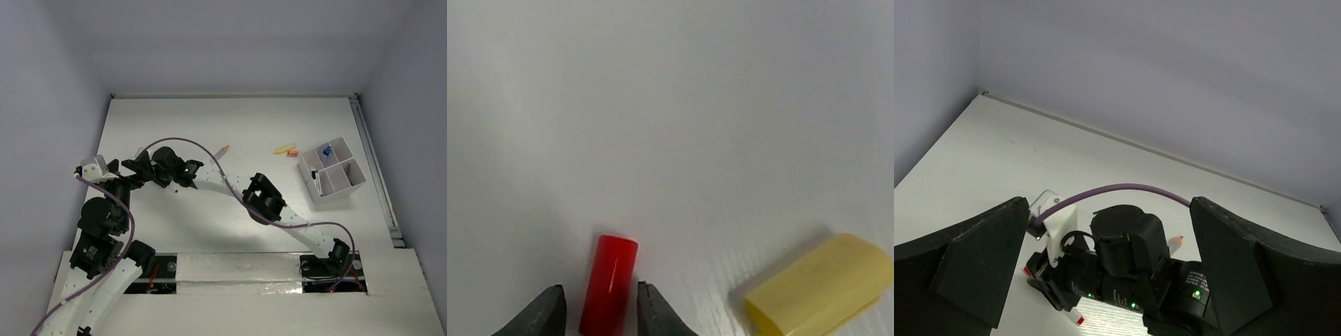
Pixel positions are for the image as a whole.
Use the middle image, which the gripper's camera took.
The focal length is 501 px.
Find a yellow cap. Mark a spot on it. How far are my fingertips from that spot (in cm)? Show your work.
Where the fingertips would meet: at (599, 294), depth ≈ 14.9 cm
Yellow cap: at (820, 296), depth ≈ 13.7 cm
Forward = object depth − fingertip depth = 13.7 − 14.9 = -1.2 cm
Right of the fingertips ≈ 6.1 cm
Down from the fingertips ≈ -0.1 cm
Distance = √(forward² + right² + down²) = √((-1.2)² + 6.1² + (-0.1)²) = 6.2 cm
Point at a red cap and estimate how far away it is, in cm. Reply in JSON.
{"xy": [607, 287], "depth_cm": 14.5}
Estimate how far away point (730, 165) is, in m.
0.156
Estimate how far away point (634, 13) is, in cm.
15.8
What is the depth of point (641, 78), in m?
0.157
